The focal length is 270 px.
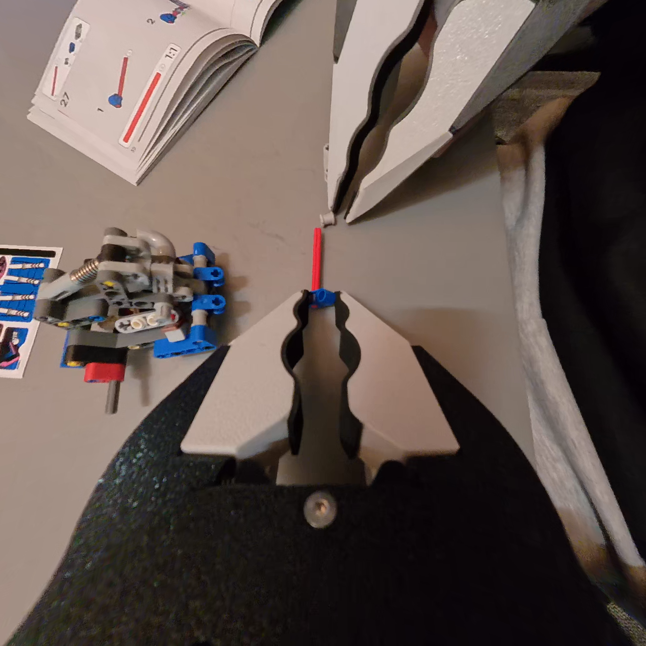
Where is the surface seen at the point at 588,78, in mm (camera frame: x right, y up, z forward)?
(214, 197, 218)

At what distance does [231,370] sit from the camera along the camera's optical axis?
0.281ft

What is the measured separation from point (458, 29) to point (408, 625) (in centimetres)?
17.1

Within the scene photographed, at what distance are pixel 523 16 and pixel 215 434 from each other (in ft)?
0.552

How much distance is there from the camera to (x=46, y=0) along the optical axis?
0.216 metres

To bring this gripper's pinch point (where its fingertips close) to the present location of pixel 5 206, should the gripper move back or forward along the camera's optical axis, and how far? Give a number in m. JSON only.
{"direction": "forward", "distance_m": 0.023}

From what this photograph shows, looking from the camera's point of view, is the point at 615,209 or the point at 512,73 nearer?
the point at 512,73

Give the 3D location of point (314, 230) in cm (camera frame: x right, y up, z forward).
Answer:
(-0.5, 5.4, 16.0)

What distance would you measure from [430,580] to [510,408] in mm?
127

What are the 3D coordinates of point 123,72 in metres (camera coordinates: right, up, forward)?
(-0.130, 0.163, 0.177)

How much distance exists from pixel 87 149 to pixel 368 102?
189 millimetres

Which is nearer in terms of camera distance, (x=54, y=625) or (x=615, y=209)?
(x=54, y=625)

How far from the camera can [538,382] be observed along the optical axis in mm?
189

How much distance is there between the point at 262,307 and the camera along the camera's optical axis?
15.7 cm

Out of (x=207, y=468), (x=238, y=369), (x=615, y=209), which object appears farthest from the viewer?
(x=615, y=209)

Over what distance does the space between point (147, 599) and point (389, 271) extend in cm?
15.3

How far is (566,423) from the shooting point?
0.179 meters

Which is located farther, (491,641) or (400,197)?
(400,197)

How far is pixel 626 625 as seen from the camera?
0.267 m

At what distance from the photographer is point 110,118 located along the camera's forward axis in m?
0.179

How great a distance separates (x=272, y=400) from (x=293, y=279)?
0.097 m

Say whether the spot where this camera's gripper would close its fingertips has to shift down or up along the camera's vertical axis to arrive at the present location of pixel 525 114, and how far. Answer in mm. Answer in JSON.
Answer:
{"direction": "up", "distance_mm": 167}

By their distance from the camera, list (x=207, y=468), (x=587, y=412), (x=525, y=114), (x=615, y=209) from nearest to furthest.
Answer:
(x=207, y=468)
(x=615, y=209)
(x=587, y=412)
(x=525, y=114)

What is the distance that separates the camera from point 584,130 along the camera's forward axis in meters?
0.185

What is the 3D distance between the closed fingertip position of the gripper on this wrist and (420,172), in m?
0.105

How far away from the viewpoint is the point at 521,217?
21.3 cm

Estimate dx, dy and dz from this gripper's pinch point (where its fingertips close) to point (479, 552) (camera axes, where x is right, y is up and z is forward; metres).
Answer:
(0.026, -0.052, -0.108)
